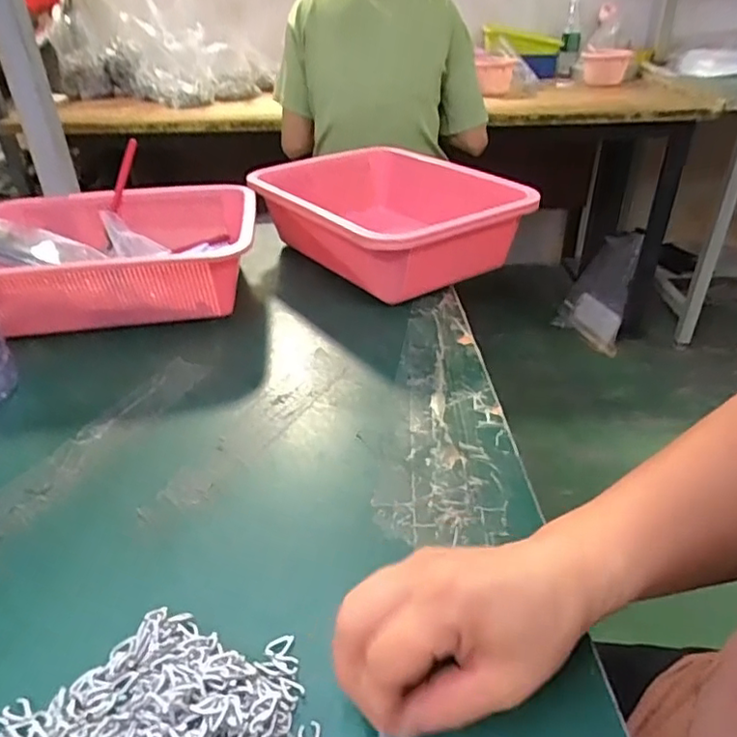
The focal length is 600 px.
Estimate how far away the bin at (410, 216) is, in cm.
70.3
